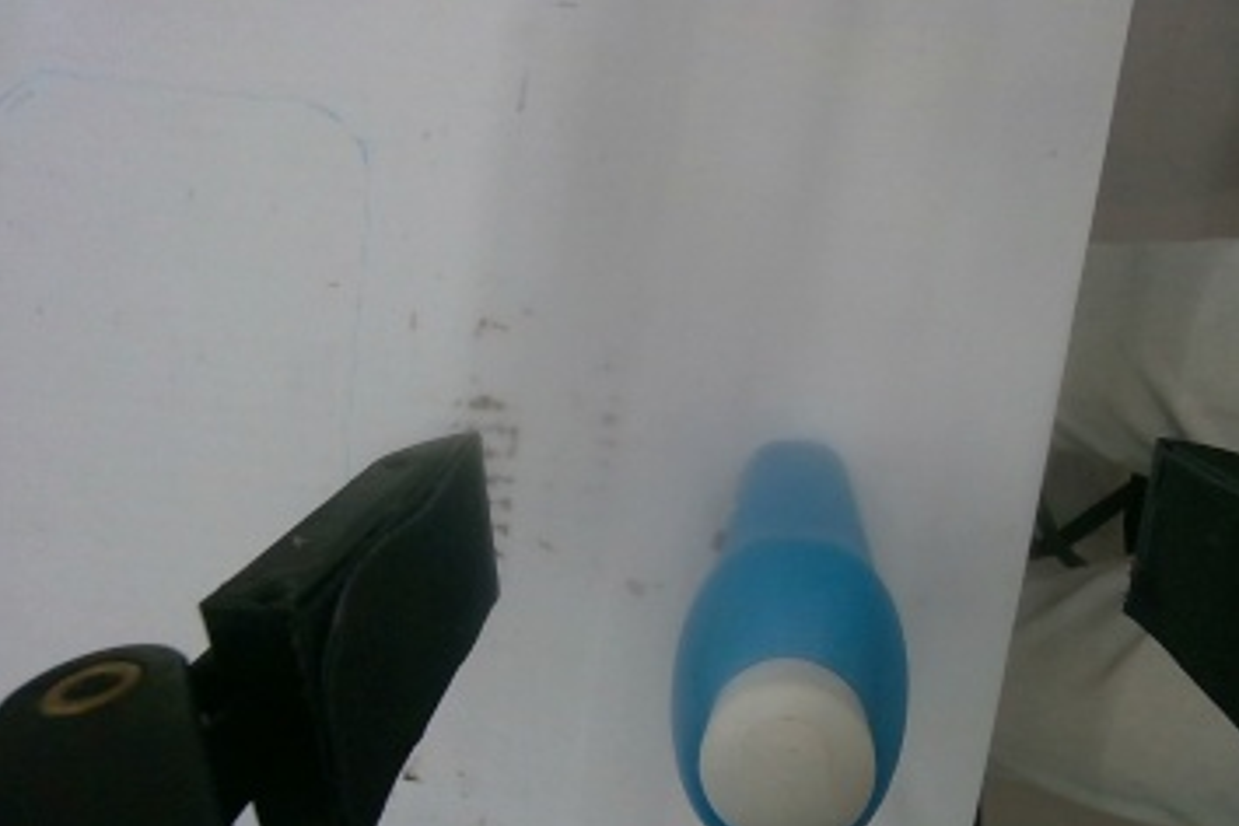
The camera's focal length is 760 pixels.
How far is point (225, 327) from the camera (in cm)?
33.7
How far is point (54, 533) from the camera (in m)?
0.355
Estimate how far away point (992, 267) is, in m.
0.307
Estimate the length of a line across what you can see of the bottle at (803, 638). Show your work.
Real size ≈ 4.8 cm
Opposite edges: (680, 638), (901, 638)
Size in pixels = 901 − 680 = 221 px
